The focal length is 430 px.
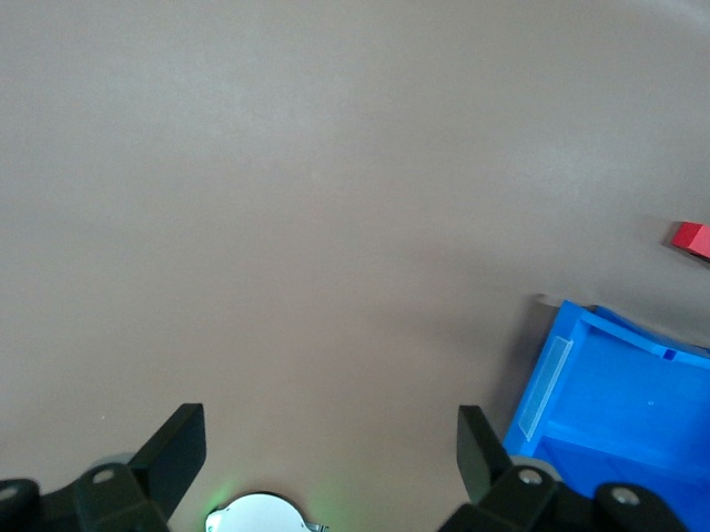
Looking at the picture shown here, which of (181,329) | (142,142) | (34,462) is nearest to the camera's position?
(142,142)

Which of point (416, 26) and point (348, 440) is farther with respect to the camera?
point (348, 440)

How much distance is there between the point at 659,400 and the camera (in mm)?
647

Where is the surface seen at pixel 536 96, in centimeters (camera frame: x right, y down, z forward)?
(23.5, -22.9, 56.2)

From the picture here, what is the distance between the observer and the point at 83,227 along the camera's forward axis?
0.610 metres

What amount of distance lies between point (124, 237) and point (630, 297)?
0.734 m

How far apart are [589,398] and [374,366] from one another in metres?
0.331

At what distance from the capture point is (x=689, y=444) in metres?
0.662

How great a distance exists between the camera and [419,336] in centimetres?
63.6

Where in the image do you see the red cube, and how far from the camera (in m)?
(690, 237), 0.569 m

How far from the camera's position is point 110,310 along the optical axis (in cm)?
63.6

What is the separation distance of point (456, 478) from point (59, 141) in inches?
30.36

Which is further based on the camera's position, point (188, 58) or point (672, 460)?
point (672, 460)

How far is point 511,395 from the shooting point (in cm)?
65.3

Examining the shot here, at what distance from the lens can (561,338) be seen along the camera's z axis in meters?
0.579

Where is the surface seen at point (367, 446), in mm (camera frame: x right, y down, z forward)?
(15, 277, 677)

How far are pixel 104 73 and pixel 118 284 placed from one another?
0.289m

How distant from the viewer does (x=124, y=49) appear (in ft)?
1.834
